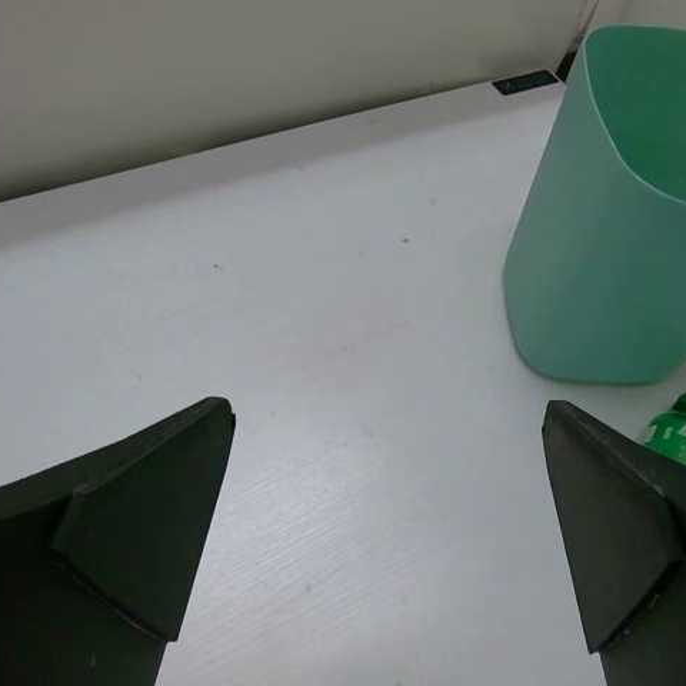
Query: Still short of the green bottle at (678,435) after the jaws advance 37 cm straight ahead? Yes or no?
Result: No
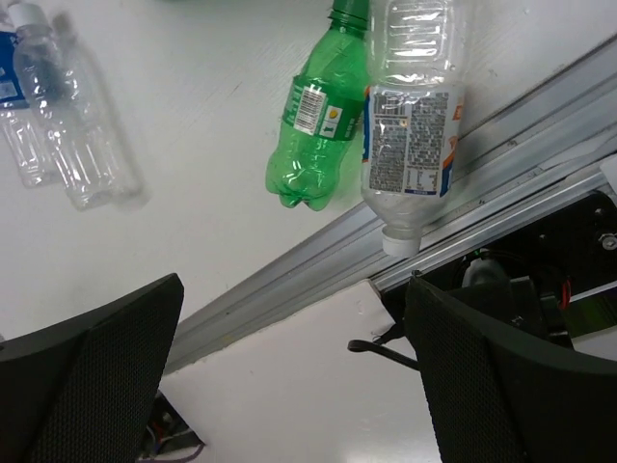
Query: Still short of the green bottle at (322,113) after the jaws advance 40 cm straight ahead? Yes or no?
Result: No
